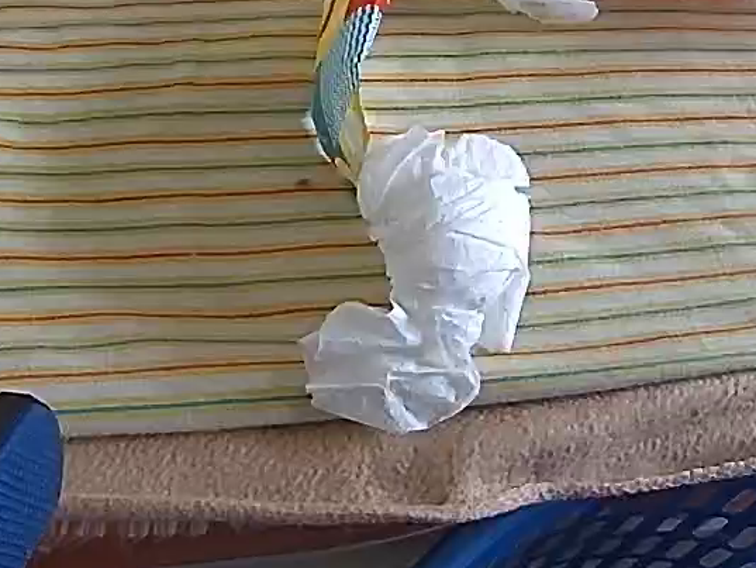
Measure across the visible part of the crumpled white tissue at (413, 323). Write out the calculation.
Real size ≈ 7.3 cm
Opposite edges: (377, 429), (479, 136)
Size in the image = √((479 - 377)² + (429 - 136)²) = 310 px
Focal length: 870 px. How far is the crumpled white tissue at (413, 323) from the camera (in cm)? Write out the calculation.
Distance from the camera = focal length × real size / size in the image = 870 × 7.3 / 310 = 20.5 cm
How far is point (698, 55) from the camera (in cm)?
27.5
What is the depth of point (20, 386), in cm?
18.8
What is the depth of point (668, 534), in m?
0.328
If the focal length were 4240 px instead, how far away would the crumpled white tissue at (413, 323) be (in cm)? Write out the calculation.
Distance from the camera = focal length × real size / size in the image = 4240 × 7.3 / 310 = 99.8 cm
